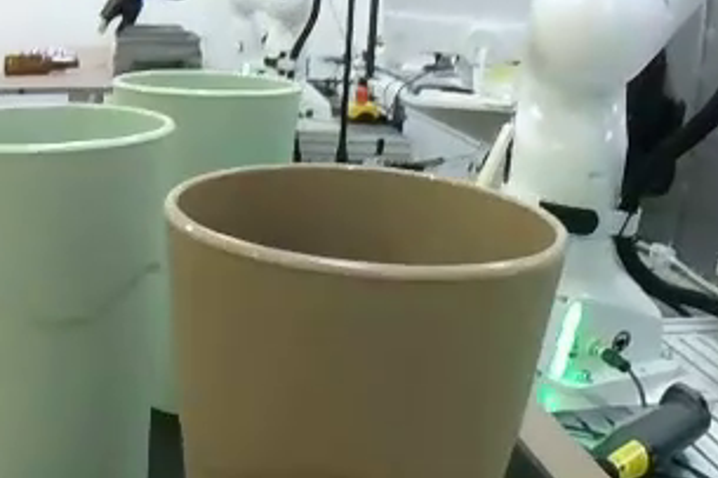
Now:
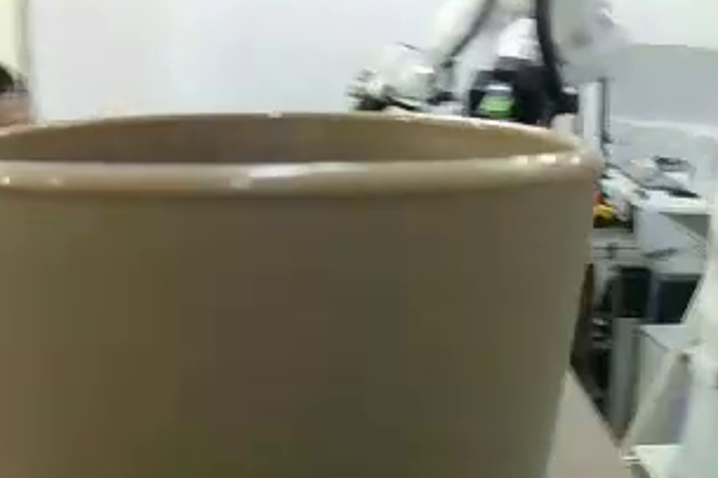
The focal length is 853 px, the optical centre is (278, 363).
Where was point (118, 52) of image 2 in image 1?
out of view
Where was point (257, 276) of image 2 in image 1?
moved
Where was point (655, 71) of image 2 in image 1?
out of view
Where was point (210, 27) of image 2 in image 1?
out of view
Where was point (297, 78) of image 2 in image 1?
out of view
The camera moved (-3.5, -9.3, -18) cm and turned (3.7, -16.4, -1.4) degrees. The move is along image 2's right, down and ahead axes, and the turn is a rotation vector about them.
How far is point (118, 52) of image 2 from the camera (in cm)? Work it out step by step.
Same point in image 1: out of view, so can't triangulate
Estimated depth ≈ 314.7 cm
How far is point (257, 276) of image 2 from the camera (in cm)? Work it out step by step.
Same point in image 1: it moved, so can't triangulate
Estimated depth ≈ 6.2 cm
